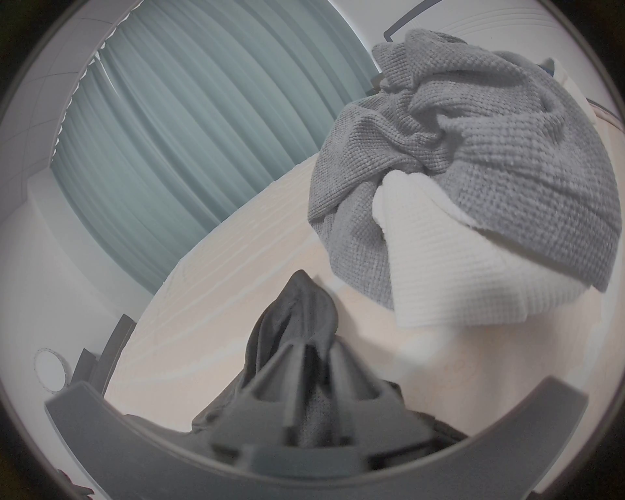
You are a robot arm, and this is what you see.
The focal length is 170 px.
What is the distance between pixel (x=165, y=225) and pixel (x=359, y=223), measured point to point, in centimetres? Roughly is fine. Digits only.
181
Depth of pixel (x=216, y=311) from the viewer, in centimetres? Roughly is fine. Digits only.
21
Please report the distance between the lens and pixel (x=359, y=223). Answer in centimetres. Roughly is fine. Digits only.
11
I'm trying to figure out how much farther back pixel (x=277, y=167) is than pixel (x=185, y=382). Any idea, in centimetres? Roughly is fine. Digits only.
100
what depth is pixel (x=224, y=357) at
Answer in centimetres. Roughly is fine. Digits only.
14
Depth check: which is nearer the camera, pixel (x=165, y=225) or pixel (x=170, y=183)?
pixel (x=170, y=183)
